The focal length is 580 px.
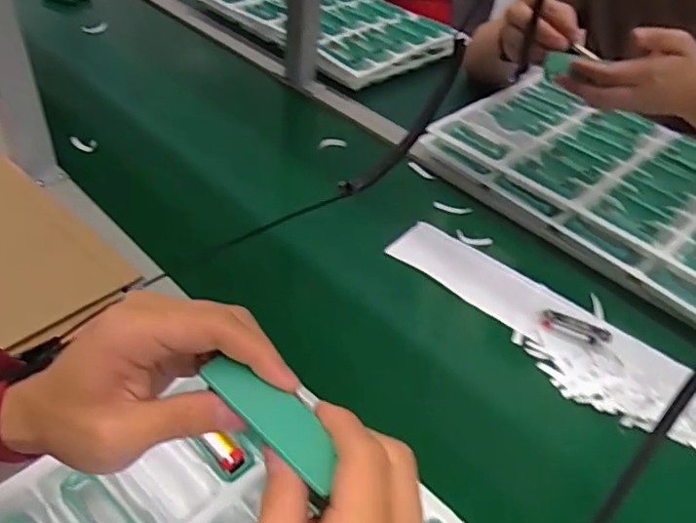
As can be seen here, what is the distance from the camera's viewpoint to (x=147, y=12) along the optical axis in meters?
1.101

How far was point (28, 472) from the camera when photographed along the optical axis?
0.422 metres

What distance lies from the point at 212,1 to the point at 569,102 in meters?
0.647

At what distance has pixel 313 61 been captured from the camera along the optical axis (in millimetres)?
950

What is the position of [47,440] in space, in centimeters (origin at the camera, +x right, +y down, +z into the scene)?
(-13.5, 8.1, 26.3)

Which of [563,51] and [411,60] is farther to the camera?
[411,60]

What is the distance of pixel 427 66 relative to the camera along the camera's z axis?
3.354 ft

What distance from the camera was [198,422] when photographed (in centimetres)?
25.5

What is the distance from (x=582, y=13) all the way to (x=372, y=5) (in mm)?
370

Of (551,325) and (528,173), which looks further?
(528,173)

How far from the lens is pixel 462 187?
2.639 ft

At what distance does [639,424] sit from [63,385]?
501 millimetres

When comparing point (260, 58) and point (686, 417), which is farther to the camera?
point (260, 58)

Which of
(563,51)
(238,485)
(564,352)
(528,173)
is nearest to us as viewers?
(238,485)

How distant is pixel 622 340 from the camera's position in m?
0.618

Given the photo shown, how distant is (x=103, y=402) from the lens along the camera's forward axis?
9.72 inches

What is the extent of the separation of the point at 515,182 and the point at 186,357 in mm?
573

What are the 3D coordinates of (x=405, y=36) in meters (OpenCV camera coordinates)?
(0.100, -0.394, 1.024)

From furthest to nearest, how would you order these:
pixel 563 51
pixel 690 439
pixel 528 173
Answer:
pixel 528 173, pixel 563 51, pixel 690 439

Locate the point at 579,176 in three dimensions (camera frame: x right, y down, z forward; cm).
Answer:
(29.8, -11.0, 75.1)

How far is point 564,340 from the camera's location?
612 millimetres

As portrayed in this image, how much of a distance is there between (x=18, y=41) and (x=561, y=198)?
2.062ft

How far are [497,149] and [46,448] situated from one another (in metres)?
0.660
